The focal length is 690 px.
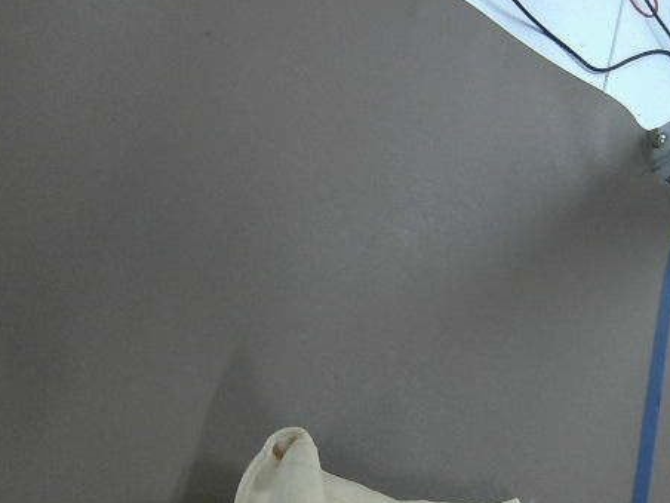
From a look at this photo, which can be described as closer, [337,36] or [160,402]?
[160,402]

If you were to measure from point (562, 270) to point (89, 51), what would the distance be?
0.798 ft

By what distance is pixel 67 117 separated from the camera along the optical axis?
0.870ft

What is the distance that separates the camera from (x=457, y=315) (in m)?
0.314

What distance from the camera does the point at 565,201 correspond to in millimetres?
369

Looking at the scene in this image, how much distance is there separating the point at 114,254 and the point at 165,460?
7.7cm

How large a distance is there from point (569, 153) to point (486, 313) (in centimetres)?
12.0

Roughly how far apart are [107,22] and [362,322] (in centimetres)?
16.2

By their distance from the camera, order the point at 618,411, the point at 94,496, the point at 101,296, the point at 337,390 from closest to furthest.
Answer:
the point at 94,496, the point at 101,296, the point at 337,390, the point at 618,411

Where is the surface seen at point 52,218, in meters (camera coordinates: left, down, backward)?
(0.101, -0.012, -0.250)

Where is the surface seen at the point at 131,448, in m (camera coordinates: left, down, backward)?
(0.070, 0.068, -0.235)

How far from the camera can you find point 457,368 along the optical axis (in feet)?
0.997

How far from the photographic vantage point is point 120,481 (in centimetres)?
23.1

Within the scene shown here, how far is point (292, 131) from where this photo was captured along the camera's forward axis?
1.011 feet

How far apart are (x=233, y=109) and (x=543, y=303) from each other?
17.5 centimetres

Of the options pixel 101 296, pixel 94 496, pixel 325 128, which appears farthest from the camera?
pixel 325 128

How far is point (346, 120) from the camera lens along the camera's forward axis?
0.323 metres

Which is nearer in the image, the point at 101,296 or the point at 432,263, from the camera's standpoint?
the point at 101,296

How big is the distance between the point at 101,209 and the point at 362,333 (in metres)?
0.114

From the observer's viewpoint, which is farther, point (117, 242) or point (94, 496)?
point (117, 242)

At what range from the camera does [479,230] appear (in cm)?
33.6

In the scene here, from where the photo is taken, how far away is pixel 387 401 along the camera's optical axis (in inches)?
11.17

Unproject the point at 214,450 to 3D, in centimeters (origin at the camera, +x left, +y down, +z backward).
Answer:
(4.4, 7.2, -24.7)
